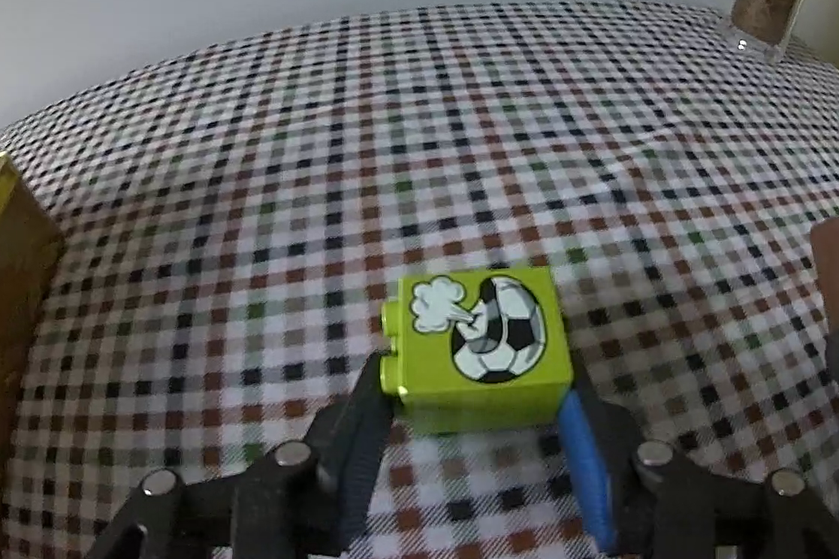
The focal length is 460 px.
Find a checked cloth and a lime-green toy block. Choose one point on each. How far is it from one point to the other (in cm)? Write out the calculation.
Checked cloth: at (242, 200), depth ≈ 17.0 cm
Lime-green toy block: at (479, 348), depth ≈ 9.9 cm
Difference across the image ≈ 10.4 cm
Depth difference = 17.0 − 9.9 = 7.1 cm
Straight-line distance = √(difference across the image² + depth difference²) = √(10.4² + 7.1²) = 12.6 cm
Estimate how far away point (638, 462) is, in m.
0.072
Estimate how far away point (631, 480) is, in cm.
7.0
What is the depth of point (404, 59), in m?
0.245
